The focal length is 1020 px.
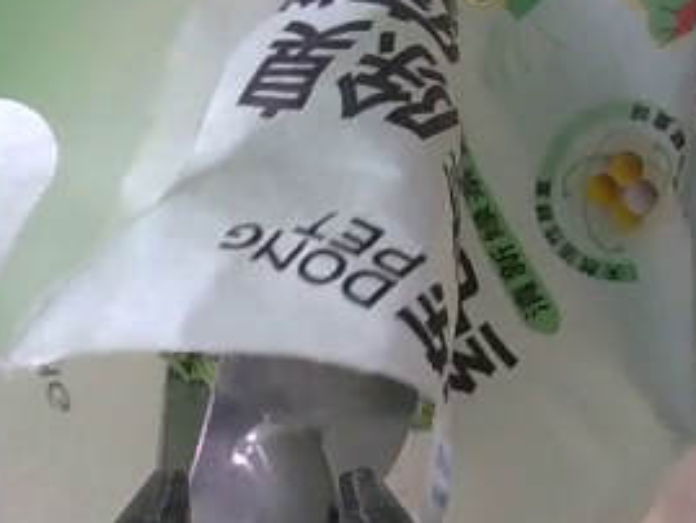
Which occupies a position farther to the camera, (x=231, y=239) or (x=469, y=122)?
(x=469, y=122)

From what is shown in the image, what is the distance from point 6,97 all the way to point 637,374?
0.145m

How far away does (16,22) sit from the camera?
0.168 metres

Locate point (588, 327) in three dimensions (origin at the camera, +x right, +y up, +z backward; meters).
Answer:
(0.053, -0.015, -0.228)

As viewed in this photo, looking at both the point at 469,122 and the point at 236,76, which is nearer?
the point at 236,76

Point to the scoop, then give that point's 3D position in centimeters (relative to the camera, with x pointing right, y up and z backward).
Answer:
(278, 438), at (-1.0, -2.6, -14.9)

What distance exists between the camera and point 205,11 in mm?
177

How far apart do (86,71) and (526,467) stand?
11.3cm

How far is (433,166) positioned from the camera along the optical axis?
15.5 cm

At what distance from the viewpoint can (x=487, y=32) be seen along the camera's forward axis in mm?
245

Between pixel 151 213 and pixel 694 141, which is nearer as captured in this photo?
pixel 151 213

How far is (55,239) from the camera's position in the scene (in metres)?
0.181

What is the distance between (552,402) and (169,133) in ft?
0.323

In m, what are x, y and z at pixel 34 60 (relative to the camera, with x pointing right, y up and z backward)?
(-0.052, 0.033, -0.171)

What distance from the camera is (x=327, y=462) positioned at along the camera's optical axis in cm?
14.6

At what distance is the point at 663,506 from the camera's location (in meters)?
0.343

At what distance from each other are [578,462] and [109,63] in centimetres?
12.2

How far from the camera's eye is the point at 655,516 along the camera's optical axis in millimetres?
346
